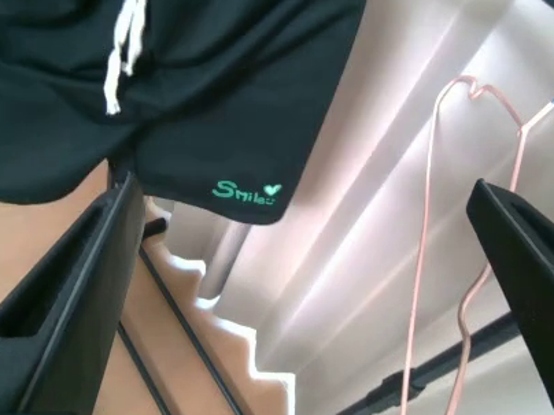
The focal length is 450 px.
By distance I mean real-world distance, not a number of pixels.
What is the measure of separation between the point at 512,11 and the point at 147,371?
1176mm

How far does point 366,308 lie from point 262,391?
0.529 meters

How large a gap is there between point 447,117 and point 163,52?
366 mm

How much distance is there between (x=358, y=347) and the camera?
959mm

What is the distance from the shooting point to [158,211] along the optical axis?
1549 millimetres

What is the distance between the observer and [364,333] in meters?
0.950

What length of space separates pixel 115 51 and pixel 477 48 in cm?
41.0

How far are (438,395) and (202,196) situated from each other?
0.602 m

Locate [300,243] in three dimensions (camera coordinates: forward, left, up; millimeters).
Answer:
(989, -53, -80)

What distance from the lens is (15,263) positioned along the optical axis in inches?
50.28

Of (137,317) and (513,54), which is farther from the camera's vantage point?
(137,317)

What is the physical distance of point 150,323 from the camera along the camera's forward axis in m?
1.310

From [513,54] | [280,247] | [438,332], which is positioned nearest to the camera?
[513,54]

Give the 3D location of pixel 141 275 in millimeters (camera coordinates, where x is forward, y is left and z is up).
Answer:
(1381, 424, -216)

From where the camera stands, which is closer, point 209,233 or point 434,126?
point 434,126

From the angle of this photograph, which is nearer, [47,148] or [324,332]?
[47,148]

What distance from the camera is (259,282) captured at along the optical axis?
1178 millimetres

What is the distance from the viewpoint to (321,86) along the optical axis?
559 mm

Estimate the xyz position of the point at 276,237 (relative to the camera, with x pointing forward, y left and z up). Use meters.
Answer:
(1.017, 0.002, -0.070)

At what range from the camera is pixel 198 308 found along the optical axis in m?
1.387

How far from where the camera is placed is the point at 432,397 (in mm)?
867

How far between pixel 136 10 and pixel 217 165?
249 millimetres

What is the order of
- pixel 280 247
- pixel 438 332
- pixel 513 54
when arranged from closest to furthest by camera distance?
pixel 513 54 < pixel 438 332 < pixel 280 247
